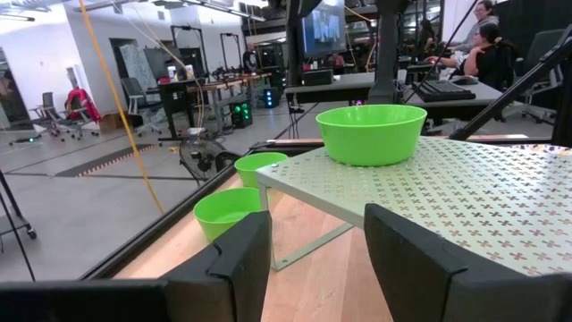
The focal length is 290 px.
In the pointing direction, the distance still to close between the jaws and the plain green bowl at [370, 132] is 176mm.
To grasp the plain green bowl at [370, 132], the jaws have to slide right.
